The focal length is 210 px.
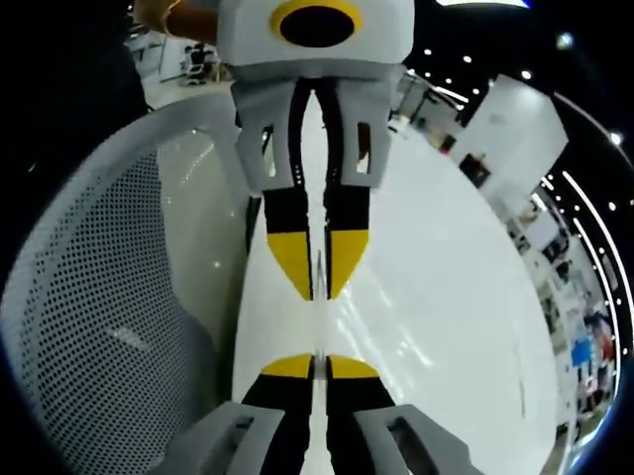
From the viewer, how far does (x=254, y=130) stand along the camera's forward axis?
81 mm

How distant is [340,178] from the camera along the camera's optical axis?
0.309ft

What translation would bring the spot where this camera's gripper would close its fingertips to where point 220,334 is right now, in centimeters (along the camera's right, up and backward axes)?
(-10.8, -2.7, -5.4)

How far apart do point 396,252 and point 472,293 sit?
20.3 cm

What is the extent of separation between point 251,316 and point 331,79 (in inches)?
7.62

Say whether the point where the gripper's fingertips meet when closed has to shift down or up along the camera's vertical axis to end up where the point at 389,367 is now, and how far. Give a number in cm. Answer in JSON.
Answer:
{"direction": "down", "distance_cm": 7.3}

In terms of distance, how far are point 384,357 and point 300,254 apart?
17.0cm

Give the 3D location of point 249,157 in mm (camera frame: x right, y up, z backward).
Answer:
(-32, 45, -88)

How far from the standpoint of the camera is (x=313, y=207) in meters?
0.31

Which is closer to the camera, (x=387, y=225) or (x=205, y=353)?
(x=205, y=353)

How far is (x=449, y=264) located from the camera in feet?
1.17

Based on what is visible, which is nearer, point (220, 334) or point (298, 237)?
point (298, 237)

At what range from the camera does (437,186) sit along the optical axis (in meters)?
0.62

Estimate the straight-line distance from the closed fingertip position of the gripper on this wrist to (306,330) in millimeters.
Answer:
77

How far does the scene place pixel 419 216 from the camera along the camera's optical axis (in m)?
0.42

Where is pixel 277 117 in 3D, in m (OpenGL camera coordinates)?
(-0.018, 0.060, -0.078)

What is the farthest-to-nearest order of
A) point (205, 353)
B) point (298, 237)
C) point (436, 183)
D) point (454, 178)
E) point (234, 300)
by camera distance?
point (454, 178)
point (436, 183)
point (234, 300)
point (205, 353)
point (298, 237)

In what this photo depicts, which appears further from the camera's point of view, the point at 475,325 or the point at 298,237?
the point at 475,325

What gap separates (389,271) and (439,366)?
0.510ft

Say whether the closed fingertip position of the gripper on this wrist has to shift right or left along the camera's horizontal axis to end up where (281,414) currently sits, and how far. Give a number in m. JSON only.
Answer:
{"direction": "left", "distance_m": 0.022}

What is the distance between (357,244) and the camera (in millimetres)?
111

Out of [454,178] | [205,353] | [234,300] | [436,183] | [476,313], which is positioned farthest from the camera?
[454,178]

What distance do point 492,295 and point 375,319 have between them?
0.38 metres

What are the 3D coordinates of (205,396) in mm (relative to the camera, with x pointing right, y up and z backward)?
(-100, -129, -135)

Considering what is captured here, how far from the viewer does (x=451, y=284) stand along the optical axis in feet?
1.06

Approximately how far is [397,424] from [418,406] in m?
0.20

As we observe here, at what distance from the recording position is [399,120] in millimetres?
1156
